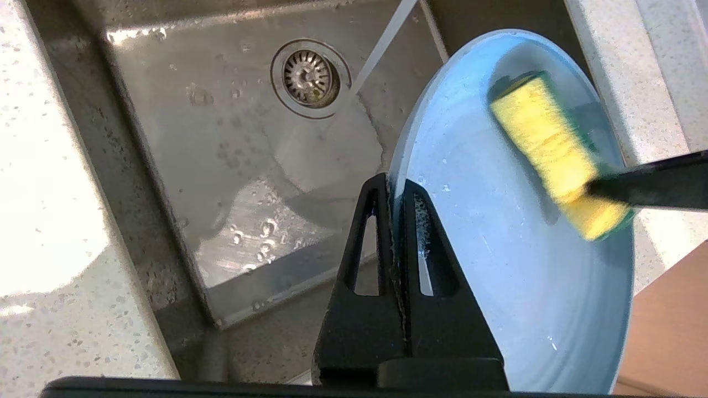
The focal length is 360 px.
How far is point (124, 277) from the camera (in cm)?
20.9
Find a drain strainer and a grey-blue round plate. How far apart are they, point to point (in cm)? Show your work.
Drain strainer: pixel (308, 68), depth ≈ 50.4 cm
Grey-blue round plate: pixel (549, 279), depth ≈ 20.6 cm
Offset in the image plane ≈ 29.4 cm
Depth offset = 50.4 − 20.6 = 29.8 cm
Distance = √(offset in the image plane² + depth offset²) = √(29.4² + 29.8²) = 41.9 cm
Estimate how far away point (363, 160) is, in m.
0.513
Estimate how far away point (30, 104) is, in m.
0.206
